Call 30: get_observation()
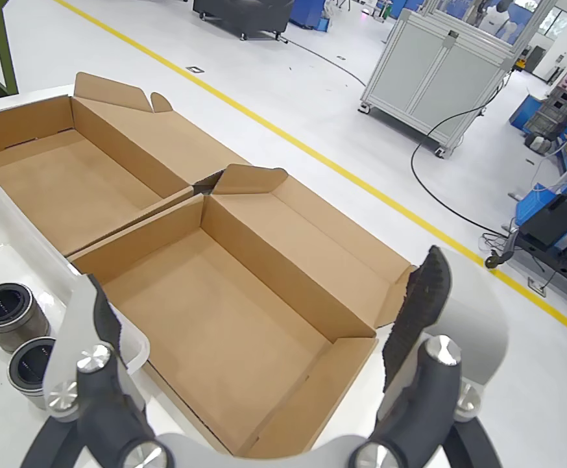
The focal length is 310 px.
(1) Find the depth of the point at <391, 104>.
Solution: 9.1 feet.
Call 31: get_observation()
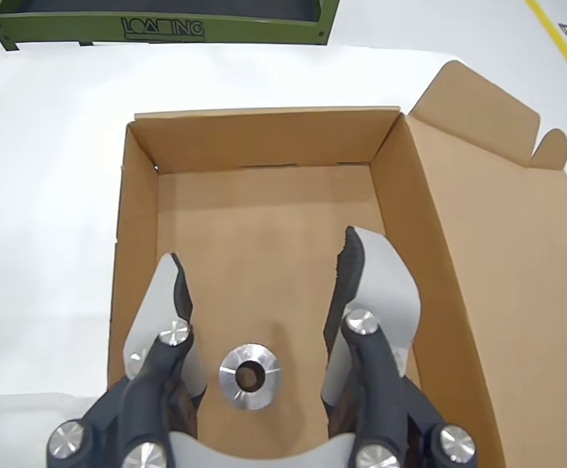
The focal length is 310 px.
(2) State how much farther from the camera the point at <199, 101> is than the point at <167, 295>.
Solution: 0.8 feet.
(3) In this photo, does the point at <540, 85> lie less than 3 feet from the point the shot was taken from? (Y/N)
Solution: N.
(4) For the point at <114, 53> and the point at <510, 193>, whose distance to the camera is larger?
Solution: The point at <114, 53>.
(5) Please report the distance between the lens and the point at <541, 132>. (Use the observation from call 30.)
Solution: 13.1 feet.
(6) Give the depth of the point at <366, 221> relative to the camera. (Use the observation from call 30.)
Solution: 5.7 feet.
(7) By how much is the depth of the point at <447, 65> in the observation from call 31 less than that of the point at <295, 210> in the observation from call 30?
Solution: 1.3 feet.
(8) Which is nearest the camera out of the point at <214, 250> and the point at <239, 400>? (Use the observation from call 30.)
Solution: The point at <239, 400>.
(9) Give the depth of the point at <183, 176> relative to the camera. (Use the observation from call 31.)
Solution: 0.9 feet.
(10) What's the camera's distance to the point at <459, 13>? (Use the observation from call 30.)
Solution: 8.5 feet.
